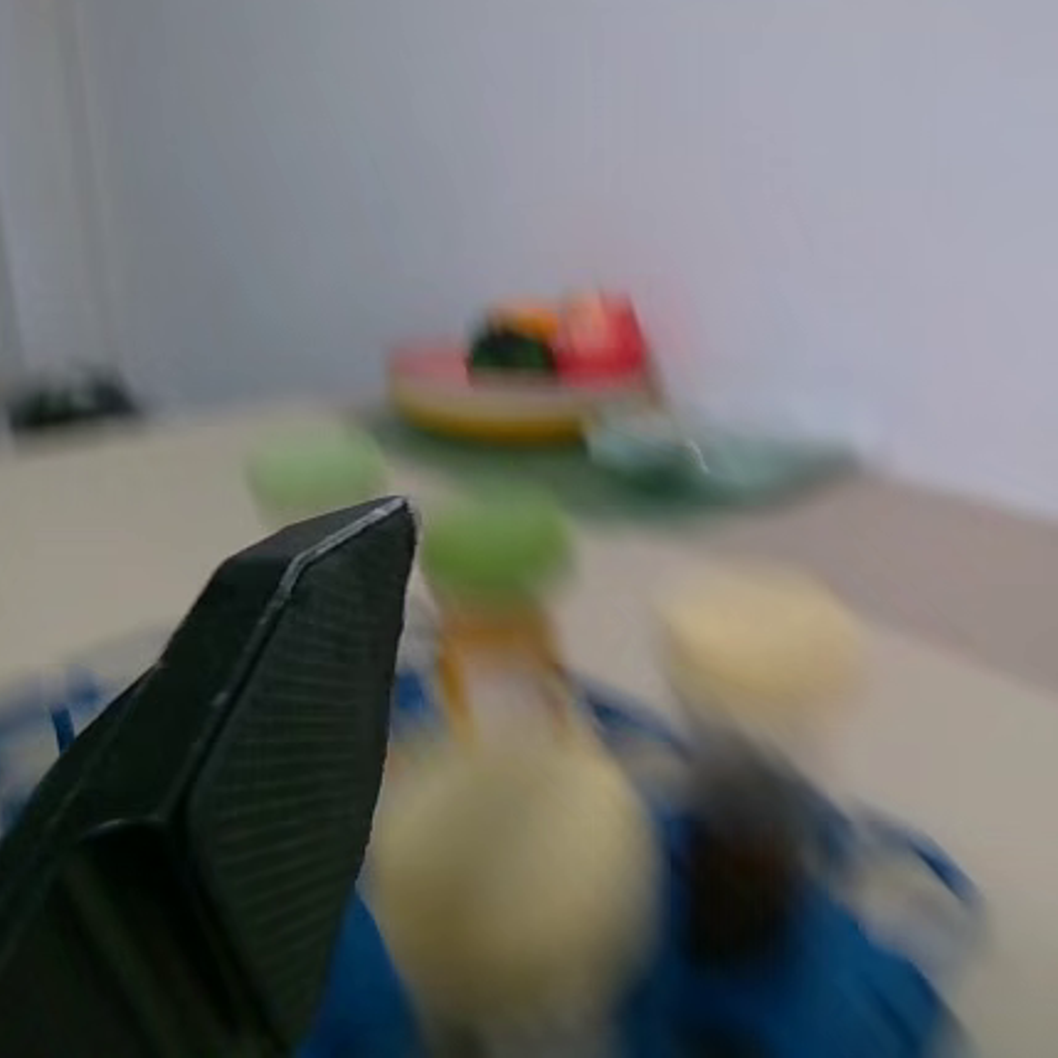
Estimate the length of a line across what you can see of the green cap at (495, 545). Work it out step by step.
Physical span ≈ 2.2 cm
Edge pixels: (495, 496), (495, 598)
Span in the image = 598 - 496 = 102 px
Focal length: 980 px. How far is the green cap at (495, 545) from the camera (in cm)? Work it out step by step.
Distance from the camera = focal length * physical span / span in the image = 980 * 2.2 / 102 = 21.1 cm
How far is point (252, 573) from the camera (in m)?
0.072
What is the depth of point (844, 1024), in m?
0.183
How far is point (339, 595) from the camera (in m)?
0.079
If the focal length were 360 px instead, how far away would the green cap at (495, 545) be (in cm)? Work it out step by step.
Distance from the camera = focal length * physical span / span in the image = 360 * 2.2 / 102 = 7.8 cm
